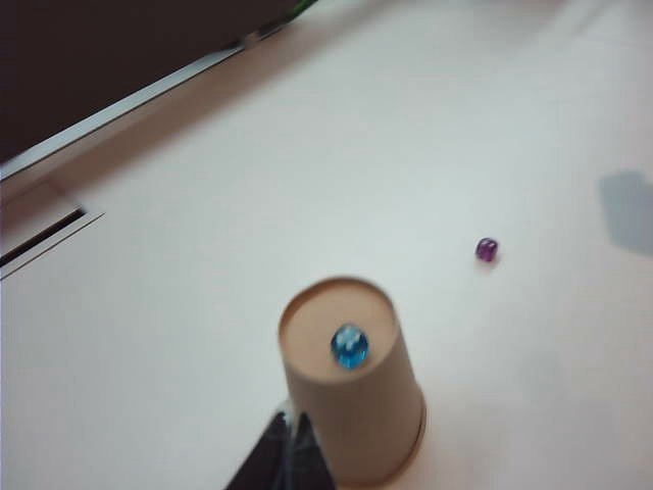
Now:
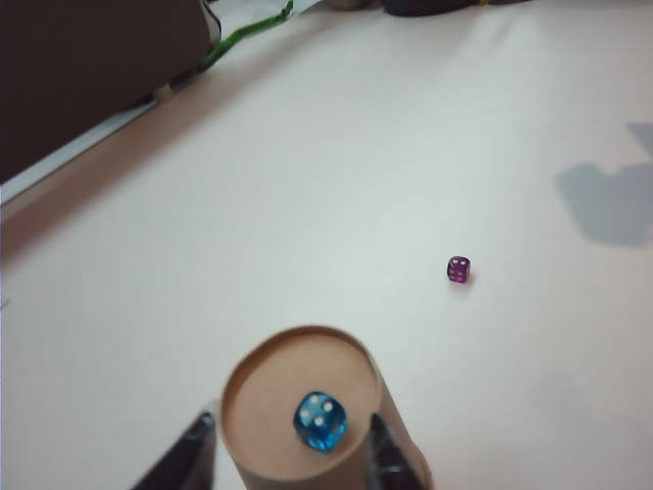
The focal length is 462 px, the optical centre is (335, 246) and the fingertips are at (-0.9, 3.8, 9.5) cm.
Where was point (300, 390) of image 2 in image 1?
[338, 321]
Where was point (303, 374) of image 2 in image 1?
[342, 310]
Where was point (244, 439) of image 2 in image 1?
[293, 347]
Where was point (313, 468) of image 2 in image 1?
[339, 375]
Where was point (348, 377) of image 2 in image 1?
[374, 319]
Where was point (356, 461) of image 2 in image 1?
[370, 381]
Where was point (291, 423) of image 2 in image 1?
[329, 342]
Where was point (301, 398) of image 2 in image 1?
[338, 327]
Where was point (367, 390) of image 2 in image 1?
[387, 331]
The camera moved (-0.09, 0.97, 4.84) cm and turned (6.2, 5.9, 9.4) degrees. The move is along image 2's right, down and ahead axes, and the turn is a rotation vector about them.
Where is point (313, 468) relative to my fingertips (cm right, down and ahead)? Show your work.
In image 1: (339, 375)
Lens distortion: small
Without the rotation = (339, 375) rotated by (-6.2, -5.9, -9.4) degrees = (317, 432)
Disparity in y = 432 − 468 = -36 px
Pixels from centre = 432 − 246 = 186 px
Depth = (focal length × move down − pixels from centre × move ahead) ÷ disparity = (462 × 0.97 − 186 × 4.84) ÷ (-36) = (448.14 − 900.24) ÷ (-36) = -452.1 ÷ (-36) = 12.6 cm
Right of the camera = (x − centre x) × depth ÷ focal length = (313 − 335) × 12.6 ÷ 462 = -0.6 cm
Down from the camera = (y − centre y) × depth ÷ focal length = (468 − 246) × 12.6 ÷ 462 = 6.1 cm
From the fingertips = (right, down, depth) − fingertips = (-0.6, 6.1, 12.6) − (-0.9, 3.8, 9.5) = (0.3, 2.3, 3.1) cm
Between the fingers? no
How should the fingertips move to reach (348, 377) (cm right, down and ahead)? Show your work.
In image 1: (374, 319)
Lens distortion: small, but the shift is too small to rely on once the turn is undone
Depth ≈ 15.0 cm
Right of the camera = (x − centre x) × depth ÷ focal length = (348 − 335) × 15.0 ÷ 462 = 0.4 cm
Down from the camera = (y − centre y) × depth ÷ focal length = (377 − 246) × 15.0 ÷ 462 = 4.3 cm
From the fingertips = (right, down, depth) − fingertips = (0.4, 4.3, 15.0) − (-0.9, 3.8, 9.5) = (1.3, 0.5, 5.5) cm
Between the fingers? no
